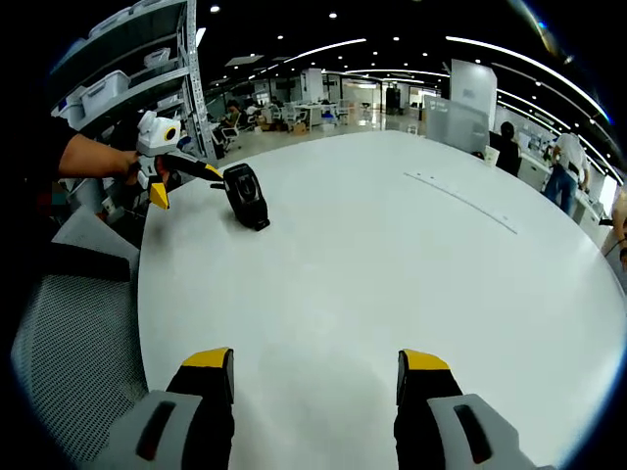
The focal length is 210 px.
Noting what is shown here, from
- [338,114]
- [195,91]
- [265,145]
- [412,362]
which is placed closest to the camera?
[412,362]

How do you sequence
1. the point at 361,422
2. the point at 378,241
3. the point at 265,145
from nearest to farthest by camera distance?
the point at 361,422, the point at 378,241, the point at 265,145

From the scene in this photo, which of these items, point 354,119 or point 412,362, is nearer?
point 412,362

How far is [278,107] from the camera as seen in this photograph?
13.500 ft

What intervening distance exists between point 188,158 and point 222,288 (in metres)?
0.289

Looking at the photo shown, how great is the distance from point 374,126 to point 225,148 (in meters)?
3.260

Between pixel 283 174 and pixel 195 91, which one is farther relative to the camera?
pixel 195 91

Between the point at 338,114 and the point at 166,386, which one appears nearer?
the point at 166,386

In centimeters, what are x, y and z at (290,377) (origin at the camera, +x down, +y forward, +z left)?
(10.3, 14.4, 2.1)

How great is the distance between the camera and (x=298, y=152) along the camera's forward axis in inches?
22.01

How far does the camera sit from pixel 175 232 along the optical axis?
0.315 m

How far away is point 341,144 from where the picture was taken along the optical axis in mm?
598

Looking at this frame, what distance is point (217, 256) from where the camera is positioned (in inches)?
10.14

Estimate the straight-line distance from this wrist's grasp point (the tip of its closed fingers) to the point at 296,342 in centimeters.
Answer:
5.0

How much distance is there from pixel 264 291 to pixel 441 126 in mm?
1251

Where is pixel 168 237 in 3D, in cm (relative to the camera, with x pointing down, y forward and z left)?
(-2.3, 30.7, 27.0)

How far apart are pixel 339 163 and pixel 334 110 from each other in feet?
15.383

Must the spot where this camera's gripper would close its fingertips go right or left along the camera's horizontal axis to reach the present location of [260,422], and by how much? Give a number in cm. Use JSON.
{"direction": "left", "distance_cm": 4.7}

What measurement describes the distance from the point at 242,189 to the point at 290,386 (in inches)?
10.02

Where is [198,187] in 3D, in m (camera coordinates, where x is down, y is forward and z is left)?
(-0.167, 0.473, 0.315)

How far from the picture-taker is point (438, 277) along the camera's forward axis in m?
0.202

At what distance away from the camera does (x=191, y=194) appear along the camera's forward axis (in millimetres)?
445

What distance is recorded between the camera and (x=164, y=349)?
0.515 feet

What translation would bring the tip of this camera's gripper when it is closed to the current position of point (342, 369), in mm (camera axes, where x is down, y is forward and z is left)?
(34, 20, -17)

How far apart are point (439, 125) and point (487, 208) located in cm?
91.5

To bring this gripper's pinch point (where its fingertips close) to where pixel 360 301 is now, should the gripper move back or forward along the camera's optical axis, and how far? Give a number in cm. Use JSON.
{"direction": "forward", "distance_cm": 6.7}

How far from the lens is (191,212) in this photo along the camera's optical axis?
1.183 feet
